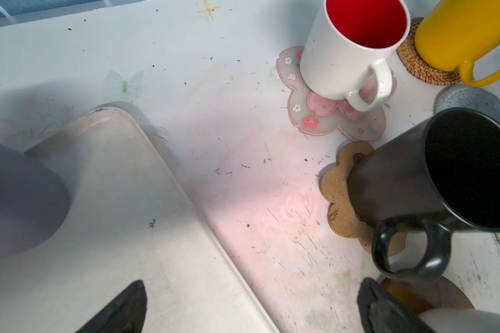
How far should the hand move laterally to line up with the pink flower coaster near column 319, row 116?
Around 8.0 cm right.

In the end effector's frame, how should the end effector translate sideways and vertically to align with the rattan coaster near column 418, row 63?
The sideways and vertical offset from the gripper's axis to the rattan coaster near column 418, row 63 is 22.5 cm right and 6.3 cm up.

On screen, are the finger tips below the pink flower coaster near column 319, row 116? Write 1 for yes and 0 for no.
1.

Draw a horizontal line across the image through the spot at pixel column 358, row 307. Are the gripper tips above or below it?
The gripper tips appear above the spot at pixel column 358, row 307 in the image.

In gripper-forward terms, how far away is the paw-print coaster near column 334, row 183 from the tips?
About 13.7 cm along the axis.

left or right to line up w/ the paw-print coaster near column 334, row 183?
Right, judging by the image.

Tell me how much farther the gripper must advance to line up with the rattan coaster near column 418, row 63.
Roughly 25.2 cm.

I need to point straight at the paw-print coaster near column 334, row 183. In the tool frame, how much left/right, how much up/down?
The gripper should go 9.0 cm right and 4.2 cm down.

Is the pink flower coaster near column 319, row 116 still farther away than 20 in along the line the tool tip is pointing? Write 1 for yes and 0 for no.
0

